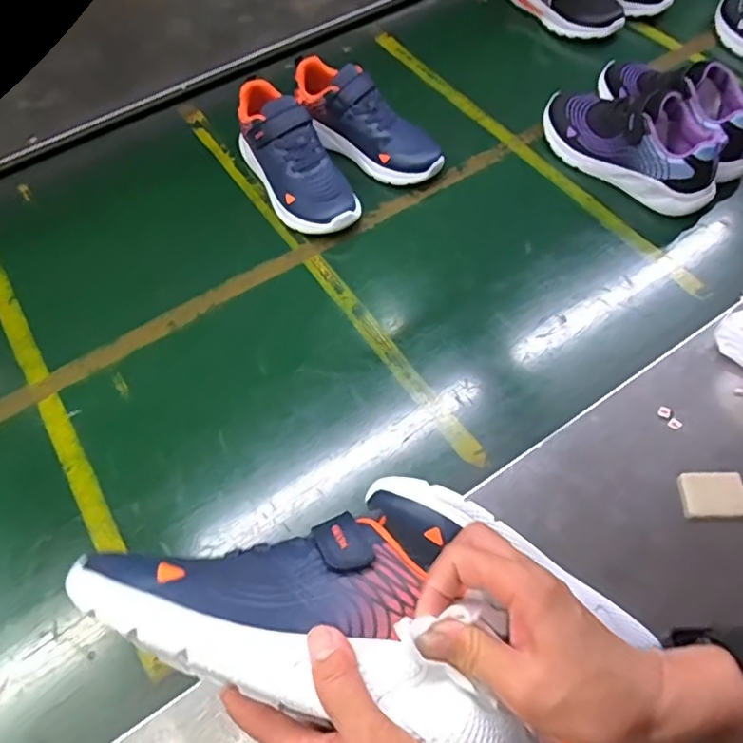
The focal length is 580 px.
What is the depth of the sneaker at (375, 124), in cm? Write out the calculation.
Edge pixels: (298, 62), (420, 183)
Actual size across the view ≈ 23.7 cm
Size in the image = √((420 − 298)² + (183 − 62)²) = 172 px
Depth = focal length × actual size ÷ size in the image = 580 × 23.7 ÷ 172 = 79.9 cm
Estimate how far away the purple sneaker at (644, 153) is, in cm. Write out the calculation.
Edge pixels: (547, 102), (717, 192)
Actual size across the view ≈ 25.7 cm
Size in the image = √((717 − 547)² + (192 − 102)²) = 192 px
Depth = focal length × actual size ÷ size in the image = 580 × 25.7 ÷ 192 = 77.6 cm
